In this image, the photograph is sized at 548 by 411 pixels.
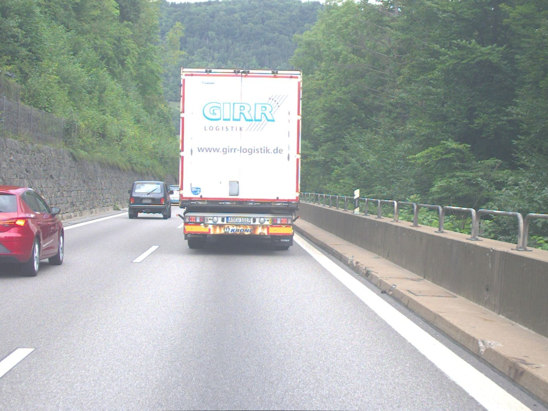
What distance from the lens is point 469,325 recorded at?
1187 cm

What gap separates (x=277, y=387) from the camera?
879 cm

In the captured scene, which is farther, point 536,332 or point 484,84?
point 484,84

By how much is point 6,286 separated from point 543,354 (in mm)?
9302

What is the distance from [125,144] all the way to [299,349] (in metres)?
63.2

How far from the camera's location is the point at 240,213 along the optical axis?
2779 centimetres

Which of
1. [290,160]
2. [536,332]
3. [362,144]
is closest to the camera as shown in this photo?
[536,332]

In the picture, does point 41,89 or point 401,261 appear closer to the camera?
point 401,261

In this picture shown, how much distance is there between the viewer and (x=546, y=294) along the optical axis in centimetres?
1113

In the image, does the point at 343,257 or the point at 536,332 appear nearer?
the point at 536,332

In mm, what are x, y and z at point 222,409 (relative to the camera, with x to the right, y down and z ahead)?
(-351, 1371, 7921)

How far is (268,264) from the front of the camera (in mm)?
22433

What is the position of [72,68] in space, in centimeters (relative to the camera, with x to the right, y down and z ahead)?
(-1039, -704, 6038)

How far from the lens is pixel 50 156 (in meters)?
42.4

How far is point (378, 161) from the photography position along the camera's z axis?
66119 millimetres

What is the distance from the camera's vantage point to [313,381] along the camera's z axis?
927cm

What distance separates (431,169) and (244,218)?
33.6m

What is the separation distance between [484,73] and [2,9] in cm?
1997

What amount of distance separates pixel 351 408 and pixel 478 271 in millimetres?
6677

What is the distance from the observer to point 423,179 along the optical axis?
56.6 meters

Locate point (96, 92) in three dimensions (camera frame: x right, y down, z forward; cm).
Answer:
(-1113, -704, 7316)

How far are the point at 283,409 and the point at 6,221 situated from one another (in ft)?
32.4

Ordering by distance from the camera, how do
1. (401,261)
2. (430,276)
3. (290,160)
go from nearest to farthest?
(430,276) < (401,261) < (290,160)
